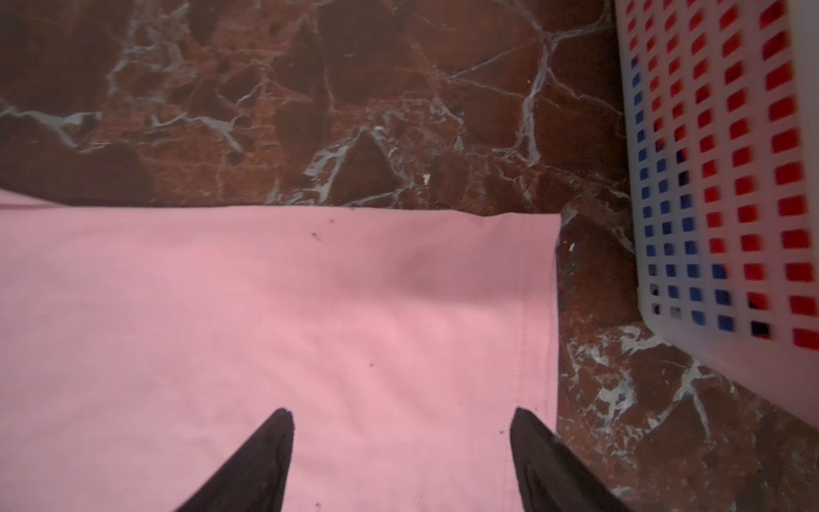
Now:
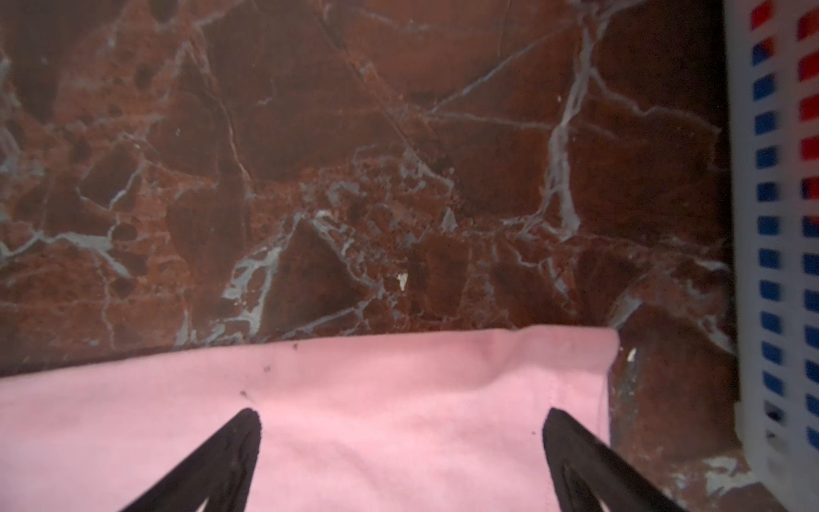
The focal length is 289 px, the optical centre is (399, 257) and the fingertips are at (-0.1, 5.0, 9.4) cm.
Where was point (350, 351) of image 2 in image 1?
[389, 215]
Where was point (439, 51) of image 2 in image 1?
[459, 44]
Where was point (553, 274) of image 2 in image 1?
[522, 187]
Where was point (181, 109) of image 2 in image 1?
[296, 51]
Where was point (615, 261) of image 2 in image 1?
[561, 184]
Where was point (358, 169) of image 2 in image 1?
[404, 104]
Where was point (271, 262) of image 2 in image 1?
[340, 155]
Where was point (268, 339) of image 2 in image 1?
[332, 205]
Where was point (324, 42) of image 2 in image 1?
[391, 27]
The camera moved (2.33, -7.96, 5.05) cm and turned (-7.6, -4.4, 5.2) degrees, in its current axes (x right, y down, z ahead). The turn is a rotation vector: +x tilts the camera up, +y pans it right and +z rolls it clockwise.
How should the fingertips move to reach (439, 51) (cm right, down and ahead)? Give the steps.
Same point in image 1: (459, 44)
Lens distortion: small, but non-square pixels can throw off triangulation
Depth ≈ 11.1 cm
Right of the camera ≈ 1.6 cm
Down from the camera ≈ -7.4 cm
From the fingertips = (right, down, depth) - fingertips = (1.6, -7.4, 11.1) - (-0.1, 5.0, 9.4) = (1.7, -12.4, 1.7) cm
Between the fingers? no
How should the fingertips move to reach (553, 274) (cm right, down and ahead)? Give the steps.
Same point in image 1: (522, 187)
Lens distortion: small
Without the rotation = (522, 187) rotated by (7.6, 4.4, -5.2) degrees = (546, 128)
Parallax in y = 128 - 274 = -146 px
Pixels from centre = 128 - 257 = -129 px
Depth = (focal length × move down - pixels from centre × move ahead) / parallax = (289 × (-7.96) - (-129) × 5.05) / (-146) = (-2300.44 - (-651.45)) / (-146) = -1648.99 / (-146) = 11.3 cm
Right of the camera = (x - centre x) × depth / focal length = (553 - 399) × 11.3 / 289 = 6.0 cm
Down from the camera = (y - centre y) × depth / focal length = (274 - 257) × 11.3 / 289 = 0.7 cm
From the fingertips = (right, down, depth) - fingertips = (6.0, 0.7, 11.3) - (-0.1, 5.0, 9.4) = (6.1, -4.3, 1.9) cm
Between the fingers? no
